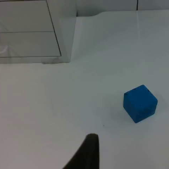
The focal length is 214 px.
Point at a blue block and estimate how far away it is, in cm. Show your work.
Pixel: (140, 103)
Endpoints: (132, 89), (147, 117)
Apparent span = sqrt((147 - 132)^2 + (117 - 89)^2) = 32 px
Physical span: about 6.5 cm
Depth = focal length * physical span / apparent span = 214 * 6.5 / 32 = 43.5 cm
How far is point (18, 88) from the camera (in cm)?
50.9
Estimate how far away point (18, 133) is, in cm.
43.4
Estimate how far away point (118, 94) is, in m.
0.490
